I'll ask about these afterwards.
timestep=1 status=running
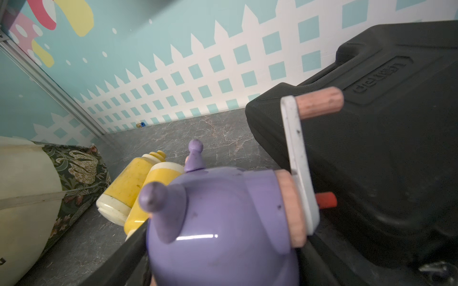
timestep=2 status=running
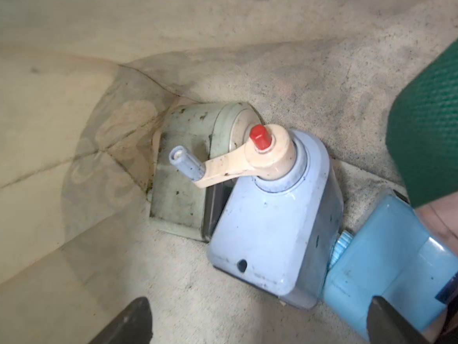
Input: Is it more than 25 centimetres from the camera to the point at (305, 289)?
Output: No
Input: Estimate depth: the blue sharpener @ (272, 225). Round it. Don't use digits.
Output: Twelve centimetres
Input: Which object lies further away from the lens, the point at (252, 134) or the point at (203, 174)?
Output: The point at (203, 174)
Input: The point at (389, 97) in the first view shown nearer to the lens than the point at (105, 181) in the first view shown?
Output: Yes
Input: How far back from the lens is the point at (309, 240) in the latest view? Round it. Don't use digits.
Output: Twelve centimetres
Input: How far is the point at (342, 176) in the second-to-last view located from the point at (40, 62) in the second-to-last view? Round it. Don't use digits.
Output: Eighty-nine centimetres
